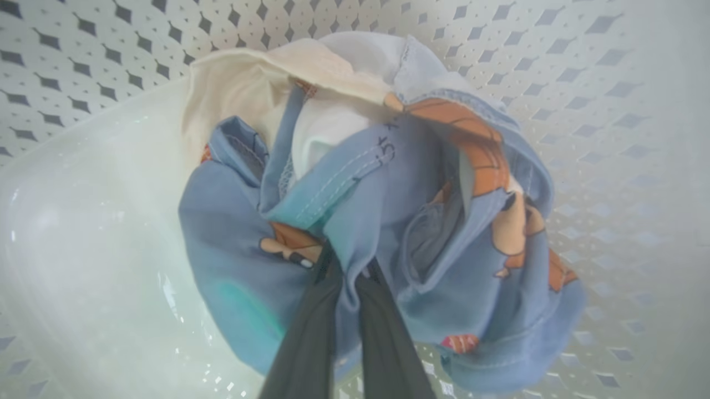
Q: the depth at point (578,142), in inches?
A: Somewhere near 7.6 inches.
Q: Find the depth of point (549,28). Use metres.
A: Its depth is about 0.185 metres.
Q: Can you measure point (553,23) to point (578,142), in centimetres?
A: I get 8.7 centimetres.
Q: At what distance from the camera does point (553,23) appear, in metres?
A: It's 0.186 metres away.
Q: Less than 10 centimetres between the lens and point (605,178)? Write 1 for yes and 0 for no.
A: 0
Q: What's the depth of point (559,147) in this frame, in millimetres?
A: Estimated at 193 millimetres.
